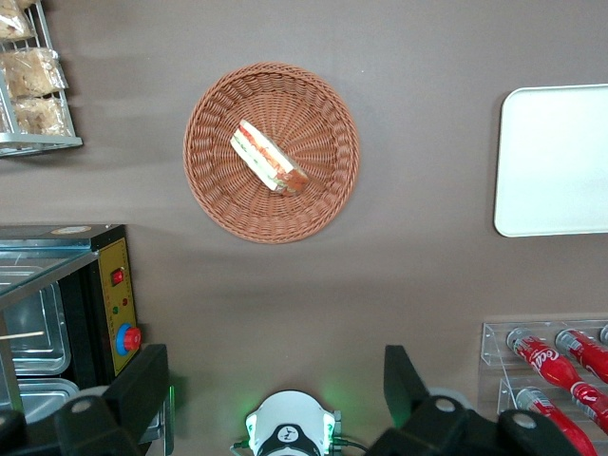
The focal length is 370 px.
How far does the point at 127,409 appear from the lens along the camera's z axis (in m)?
0.115

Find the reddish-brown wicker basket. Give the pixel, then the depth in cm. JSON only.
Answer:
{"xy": [218, 199], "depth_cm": 65.1}

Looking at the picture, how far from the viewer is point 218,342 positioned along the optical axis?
746 millimetres

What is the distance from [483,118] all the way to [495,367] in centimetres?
49.6

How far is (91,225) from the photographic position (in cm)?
67.1

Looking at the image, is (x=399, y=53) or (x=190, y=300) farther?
(x=190, y=300)

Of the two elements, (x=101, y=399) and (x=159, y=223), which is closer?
(x=101, y=399)

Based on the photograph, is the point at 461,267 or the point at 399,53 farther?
the point at 461,267

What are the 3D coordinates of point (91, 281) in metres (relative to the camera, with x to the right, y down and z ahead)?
(-0.340, 0.077, 0.580)

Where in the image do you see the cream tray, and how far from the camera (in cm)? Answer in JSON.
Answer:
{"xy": [560, 161], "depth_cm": 66.4}

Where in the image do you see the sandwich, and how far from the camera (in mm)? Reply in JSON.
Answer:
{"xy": [270, 159], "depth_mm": 558}

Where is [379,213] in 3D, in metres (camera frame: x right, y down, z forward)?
(0.136, -0.037, 0.687)

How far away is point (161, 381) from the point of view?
14.3cm

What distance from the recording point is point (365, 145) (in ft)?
2.161

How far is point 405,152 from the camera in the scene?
0.662 meters

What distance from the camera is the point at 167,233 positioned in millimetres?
694

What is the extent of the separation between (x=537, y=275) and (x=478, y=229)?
15.5 centimetres

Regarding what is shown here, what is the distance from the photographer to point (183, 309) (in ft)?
2.393

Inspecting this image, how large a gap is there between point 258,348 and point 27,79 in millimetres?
617

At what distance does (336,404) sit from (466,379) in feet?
0.909
